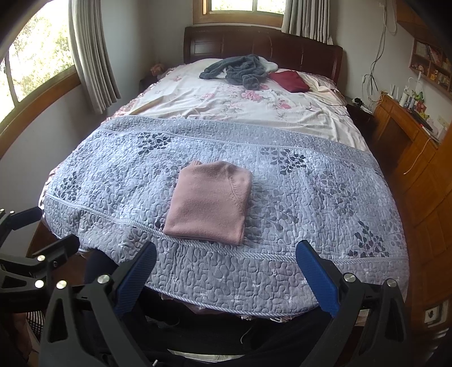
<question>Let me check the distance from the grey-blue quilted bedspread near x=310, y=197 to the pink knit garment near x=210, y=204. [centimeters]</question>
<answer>33.4cm.</answer>
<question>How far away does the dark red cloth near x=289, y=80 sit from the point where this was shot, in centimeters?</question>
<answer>121.1cm.</answer>
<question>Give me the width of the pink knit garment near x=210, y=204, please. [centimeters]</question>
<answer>22.2cm.</answer>
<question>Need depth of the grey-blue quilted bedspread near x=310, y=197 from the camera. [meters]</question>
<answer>0.537m.</answer>
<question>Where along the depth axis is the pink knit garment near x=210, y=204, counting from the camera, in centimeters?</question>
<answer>48.3cm.</answer>
